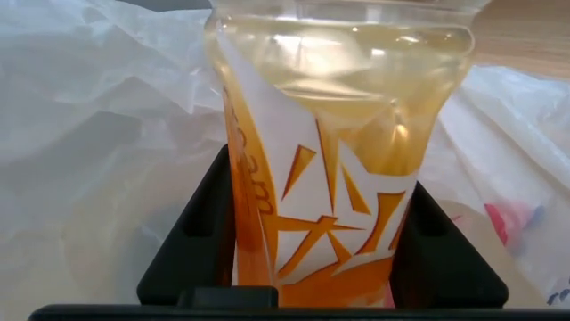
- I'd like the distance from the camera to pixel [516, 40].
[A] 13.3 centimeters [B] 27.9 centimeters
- B
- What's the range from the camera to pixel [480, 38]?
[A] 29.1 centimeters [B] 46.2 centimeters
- A
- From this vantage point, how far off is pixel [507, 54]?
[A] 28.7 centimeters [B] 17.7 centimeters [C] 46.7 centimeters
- A
